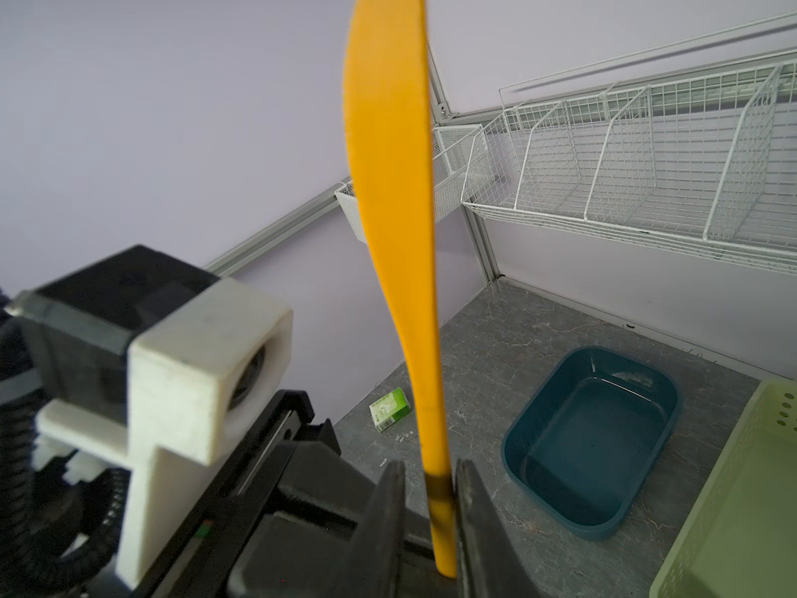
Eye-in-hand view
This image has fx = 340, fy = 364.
1. From the camera, how far is the dark blue tub at x=584, y=441 in millimeters? Number only.
501
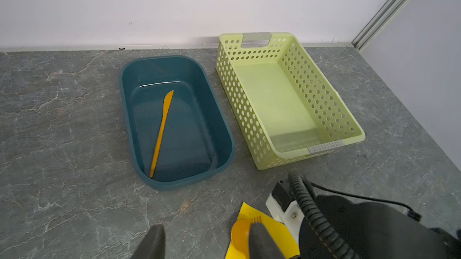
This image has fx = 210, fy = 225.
2. From the camera, how far is the blue bin at x=198, y=143 in millimeters? Number only.
410
